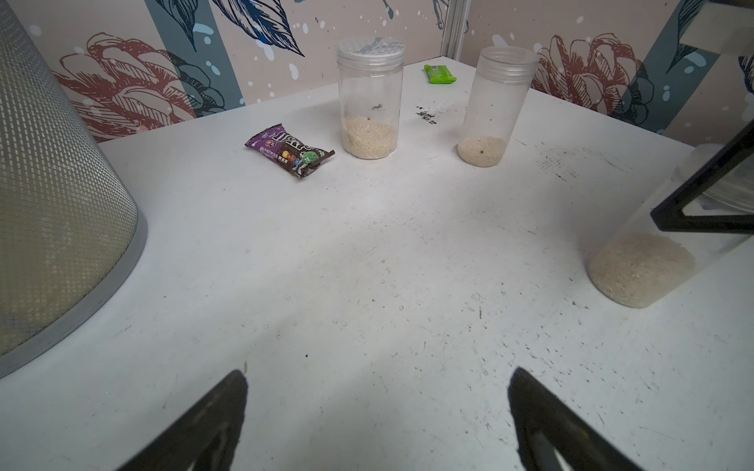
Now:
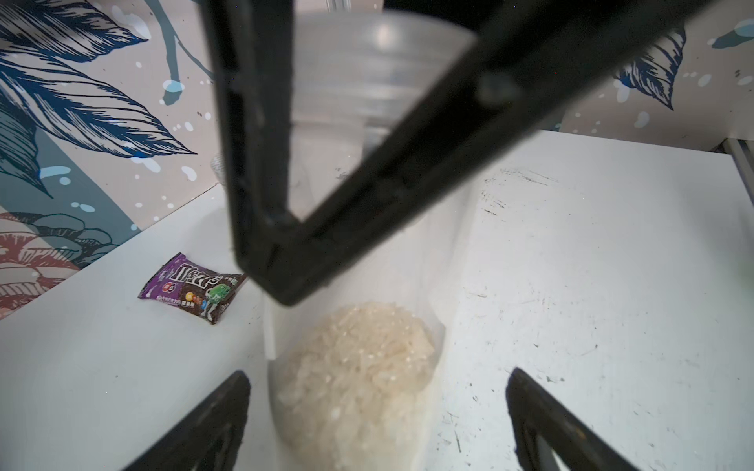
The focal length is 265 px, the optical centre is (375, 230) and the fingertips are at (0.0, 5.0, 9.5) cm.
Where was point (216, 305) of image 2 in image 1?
[306, 165]
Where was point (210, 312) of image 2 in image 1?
[301, 168]
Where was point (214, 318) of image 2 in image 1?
[302, 174]
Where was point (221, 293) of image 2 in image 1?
[311, 158]
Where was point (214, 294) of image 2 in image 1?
[306, 156]
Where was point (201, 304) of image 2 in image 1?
[294, 161]
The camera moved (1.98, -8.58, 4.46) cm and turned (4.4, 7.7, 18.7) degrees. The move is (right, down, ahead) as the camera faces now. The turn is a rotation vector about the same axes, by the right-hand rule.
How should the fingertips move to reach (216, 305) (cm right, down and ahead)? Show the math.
In image 1: (306, 165)
Lens distortion: small, but non-square pixels can throw off triangulation
Depth ≈ 27.3 cm
Right of the camera ≈ -16.3 cm
Down from the camera ≈ 7.3 cm
Offset = (right, down, depth) - fingertips = (-16.3, 7.3, 27.3) - (0.0, 5.0, 9.5) = (-16.3, 2.3, 17.8) cm
Between the fingers? no
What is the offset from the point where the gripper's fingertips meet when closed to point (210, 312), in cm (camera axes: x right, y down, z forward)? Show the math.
In image 1: (301, 168)
Lens distortion: small, but non-square pixels can throw off triangulation
Depth ≈ 27.1 cm
Right of the camera ≈ -16.8 cm
Down from the camera ≈ 7.9 cm
Offset = (right, down, depth) - fingertips = (-16.8, 7.9, 27.1) - (0.0, 5.0, 9.5) = (-16.8, 2.9, 17.6) cm
Between the fingers? no
